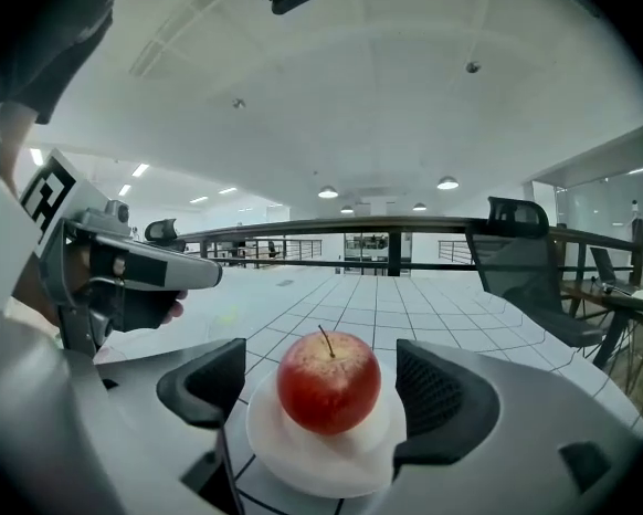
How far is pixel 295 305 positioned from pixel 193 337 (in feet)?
0.742

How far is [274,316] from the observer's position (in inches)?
12.93

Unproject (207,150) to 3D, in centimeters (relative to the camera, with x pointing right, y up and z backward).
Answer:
(-207.2, 195.6, -236.6)

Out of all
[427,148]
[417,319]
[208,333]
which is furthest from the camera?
[427,148]

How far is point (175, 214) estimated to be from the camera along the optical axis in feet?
17.710

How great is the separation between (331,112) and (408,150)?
2.170m

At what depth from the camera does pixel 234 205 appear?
5.941m

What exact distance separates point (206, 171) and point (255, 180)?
128.9 centimetres

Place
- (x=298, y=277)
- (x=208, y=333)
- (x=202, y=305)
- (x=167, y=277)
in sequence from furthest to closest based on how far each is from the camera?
(x=298, y=277) > (x=202, y=305) > (x=208, y=333) > (x=167, y=277)

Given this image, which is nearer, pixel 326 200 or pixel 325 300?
pixel 325 300

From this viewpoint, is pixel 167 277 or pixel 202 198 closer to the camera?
pixel 167 277

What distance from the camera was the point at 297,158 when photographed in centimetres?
391.9

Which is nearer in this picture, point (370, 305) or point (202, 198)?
point (370, 305)

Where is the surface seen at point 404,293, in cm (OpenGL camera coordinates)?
(24.4, -10.5, -45.4)

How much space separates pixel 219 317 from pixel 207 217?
7779mm

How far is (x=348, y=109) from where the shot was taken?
249.3 cm

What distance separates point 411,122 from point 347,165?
2.019 metres

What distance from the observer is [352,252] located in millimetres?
6883

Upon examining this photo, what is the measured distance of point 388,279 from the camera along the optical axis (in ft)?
2.090

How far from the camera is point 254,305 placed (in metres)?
0.383

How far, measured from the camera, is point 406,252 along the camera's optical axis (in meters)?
6.868

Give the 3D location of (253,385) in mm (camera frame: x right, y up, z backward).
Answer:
(-73, -139, -146)

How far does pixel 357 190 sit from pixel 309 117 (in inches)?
128.70
